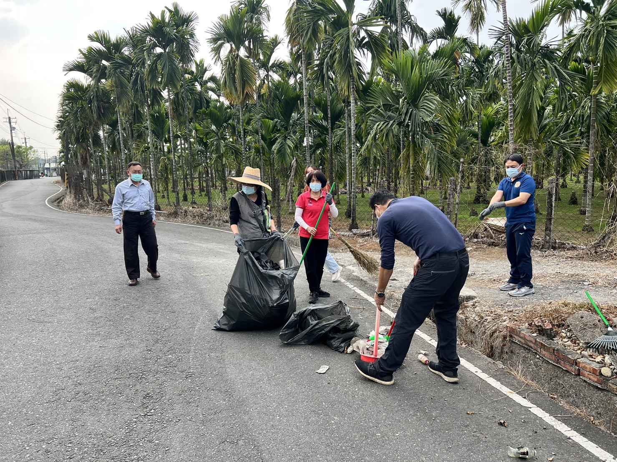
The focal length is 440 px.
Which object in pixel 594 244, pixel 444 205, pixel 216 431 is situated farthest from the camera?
pixel 444 205

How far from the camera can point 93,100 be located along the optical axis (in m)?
21.8

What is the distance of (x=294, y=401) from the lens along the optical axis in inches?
134

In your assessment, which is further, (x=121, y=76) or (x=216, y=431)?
(x=121, y=76)

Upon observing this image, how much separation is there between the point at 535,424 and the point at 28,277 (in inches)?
297

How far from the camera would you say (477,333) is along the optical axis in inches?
186

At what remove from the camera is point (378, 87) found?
12.0 metres

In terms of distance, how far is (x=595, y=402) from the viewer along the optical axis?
3287 mm

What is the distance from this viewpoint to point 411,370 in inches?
157

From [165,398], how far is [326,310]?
74.2 inches

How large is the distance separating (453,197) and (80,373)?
27.1ft

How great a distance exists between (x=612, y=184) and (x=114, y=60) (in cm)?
1980

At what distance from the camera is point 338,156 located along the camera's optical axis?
19.4 meters

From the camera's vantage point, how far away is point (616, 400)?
3125mm

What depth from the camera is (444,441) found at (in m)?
2.89

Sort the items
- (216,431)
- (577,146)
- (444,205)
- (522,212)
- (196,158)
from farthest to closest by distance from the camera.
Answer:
(196,158) > (444,205) > (577,146) > (522,212) > (216,431)

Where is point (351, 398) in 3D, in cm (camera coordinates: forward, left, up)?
(348, -35, -134)

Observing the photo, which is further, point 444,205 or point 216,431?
point 444,205

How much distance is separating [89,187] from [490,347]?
2452 centimetres

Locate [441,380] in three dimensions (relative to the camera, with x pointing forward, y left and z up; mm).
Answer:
(3775, -1158, -1299)

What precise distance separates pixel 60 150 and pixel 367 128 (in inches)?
1548

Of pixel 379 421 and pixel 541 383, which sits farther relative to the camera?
pixel 541 383

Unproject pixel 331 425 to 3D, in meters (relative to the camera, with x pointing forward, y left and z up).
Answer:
(3.08, -0.17, -1.38)
